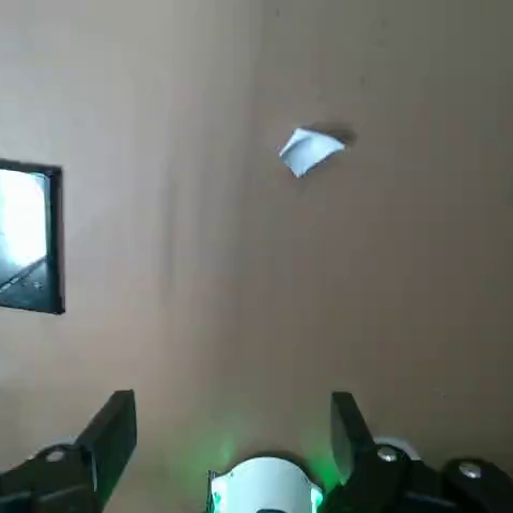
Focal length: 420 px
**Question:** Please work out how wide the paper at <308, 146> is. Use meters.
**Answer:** 0.059 m.

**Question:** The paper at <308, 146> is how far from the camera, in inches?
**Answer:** 19.6 in.

